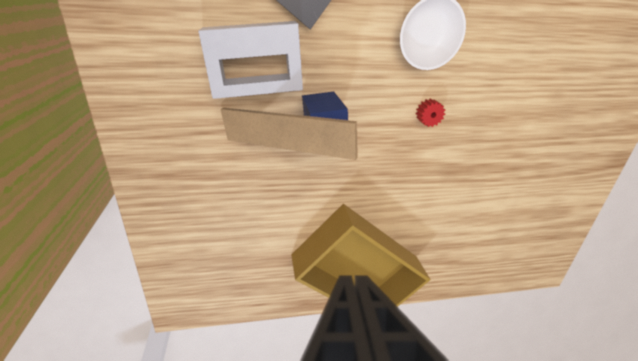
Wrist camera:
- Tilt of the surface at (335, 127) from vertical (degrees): 53 degrees
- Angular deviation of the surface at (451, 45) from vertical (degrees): 33 degrees
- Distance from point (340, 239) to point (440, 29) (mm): 341mm
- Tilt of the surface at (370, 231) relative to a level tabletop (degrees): 90 degrees
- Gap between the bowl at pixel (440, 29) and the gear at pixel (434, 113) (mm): 51mm
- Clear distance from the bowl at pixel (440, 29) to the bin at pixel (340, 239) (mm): 248mm
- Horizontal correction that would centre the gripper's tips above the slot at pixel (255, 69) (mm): 28mm
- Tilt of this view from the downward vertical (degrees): 31 degrees
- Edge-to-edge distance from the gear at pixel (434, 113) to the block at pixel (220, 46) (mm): 187mm
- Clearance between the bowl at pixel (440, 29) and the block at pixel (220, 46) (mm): 134mm
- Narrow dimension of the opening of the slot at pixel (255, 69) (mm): 32mm
